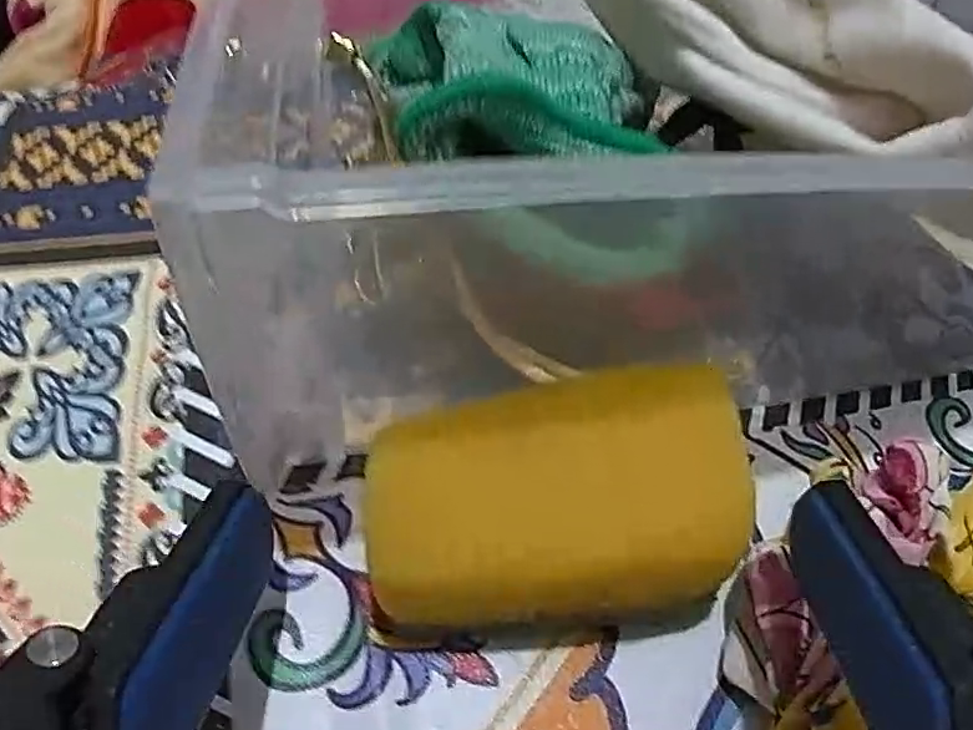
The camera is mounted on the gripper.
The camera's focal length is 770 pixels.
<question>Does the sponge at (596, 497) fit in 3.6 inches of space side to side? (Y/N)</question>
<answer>Y</answer>
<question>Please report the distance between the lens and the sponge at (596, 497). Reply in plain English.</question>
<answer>4.4 inches or so.</answer>
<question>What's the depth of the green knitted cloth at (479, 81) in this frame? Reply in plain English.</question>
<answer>4.6 inches.</answer>
